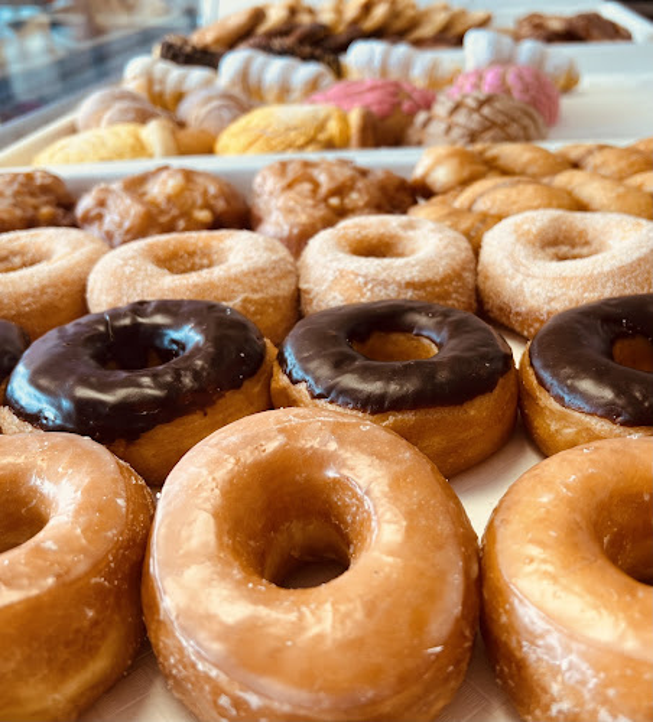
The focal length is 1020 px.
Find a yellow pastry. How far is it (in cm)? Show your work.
Pixel: (286, 130)
Opposite edges: (218, 137), (348, 123)
Size in pixels = sqrt((348 - 218)^2 + (137 - 123)^2) = 131 px
True size ≈ 8.9 cm
Depth = focal length * true size / size in pixels = 1020 * 8.9 / 131 = 69.3 cm
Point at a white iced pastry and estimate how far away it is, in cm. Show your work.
Pixel: (272, 75)
Opposite edges: (218, 70), (334, 81)
Size in pixels = sqrt((334 - 218)^2 + (81 - 70)^2) = 117 px
True size ≈ 9.5 cm
Depth = focal length * true size / size in pixels = 1020 * 9.5 / 117 = 82.8 cm
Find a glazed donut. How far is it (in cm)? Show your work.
Pixel: (405, 376)
Opposite edges: (283, 344), (515, 405)
Size in pixels = sqrt((515 - 283)^2 + (405 - 344)^2) = 240 px
True size ≈ 10.5 cm
Depth = focal length * true size / size in pixels = 1020 * 10.5 / 240 = 44.6 cm
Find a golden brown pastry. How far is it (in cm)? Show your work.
Pixel: (161, 205)
Opposite edges: (75, 211), (243, 199)
Size in pixels = sqrt((243 - 75)^2 + (211 - 199)^2) = 168 px
True size ≈ 9.7 cm
Depth = focal length * true size / size in pixels = 1020 * 9.7 / 168 = 58.9 cm
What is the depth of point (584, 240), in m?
0.531
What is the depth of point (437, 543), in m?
0.382
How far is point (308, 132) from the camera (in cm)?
68.9
